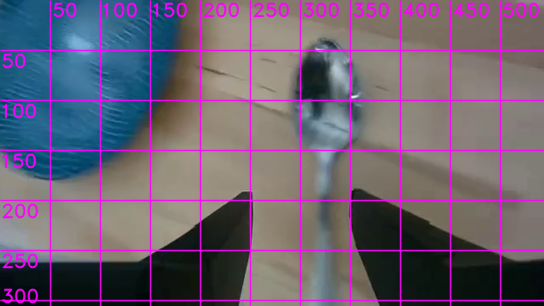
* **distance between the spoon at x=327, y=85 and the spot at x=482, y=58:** 7.8 cm
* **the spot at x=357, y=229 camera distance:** 9.6 cm
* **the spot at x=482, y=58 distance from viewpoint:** 13.9 cm
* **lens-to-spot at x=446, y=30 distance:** 14.5 cm
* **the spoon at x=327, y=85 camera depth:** 15.6 cm
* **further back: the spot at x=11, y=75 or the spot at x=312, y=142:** The spot at x=11, y=75
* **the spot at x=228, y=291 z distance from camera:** 7.0 cm
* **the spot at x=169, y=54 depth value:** 18.0 cm
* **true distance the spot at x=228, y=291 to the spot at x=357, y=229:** 4.9 cm
